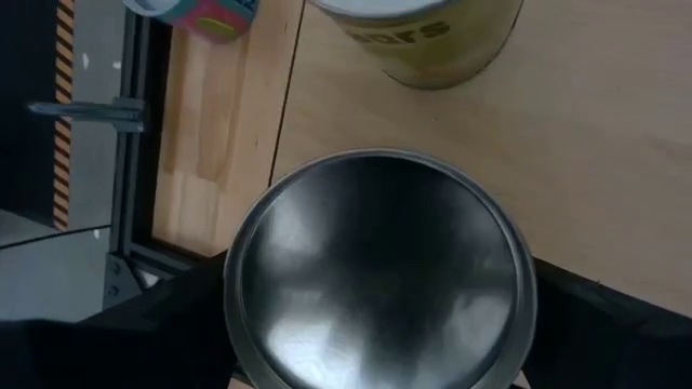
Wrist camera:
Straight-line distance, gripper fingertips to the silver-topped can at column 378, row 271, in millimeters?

18

